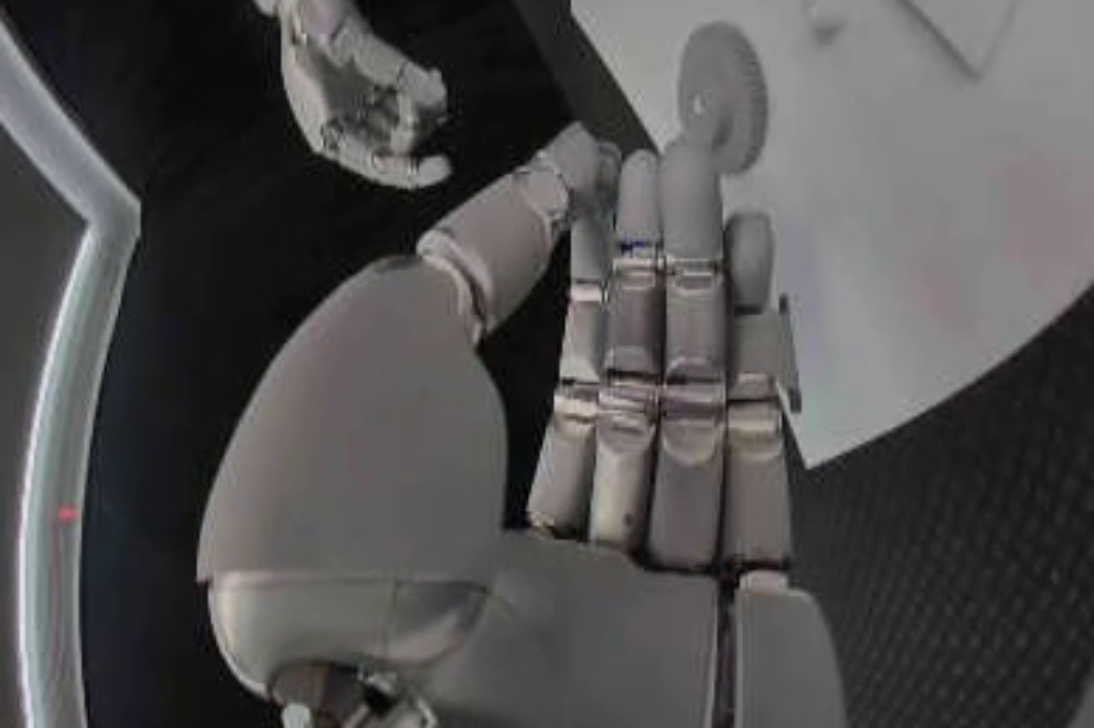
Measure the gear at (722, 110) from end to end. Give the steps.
Physical span ≈ 5.8 cm
Opposite edges: (722, 23), (722, 175)
Apparent span = 175 - 23 = 152 px
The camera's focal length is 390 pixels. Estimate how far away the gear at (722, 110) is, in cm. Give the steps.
Depth = focal length · physical span / apparent span = 390 · 5.8 / 152 = 14.9 cm
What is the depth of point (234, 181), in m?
1.183
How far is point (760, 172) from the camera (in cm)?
15.5
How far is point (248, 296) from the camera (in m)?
0.936
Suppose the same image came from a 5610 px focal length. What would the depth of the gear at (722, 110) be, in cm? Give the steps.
Depth = focal length · physical span / apparent span = 5610 · 5.8 / 152 = 214.1 cm
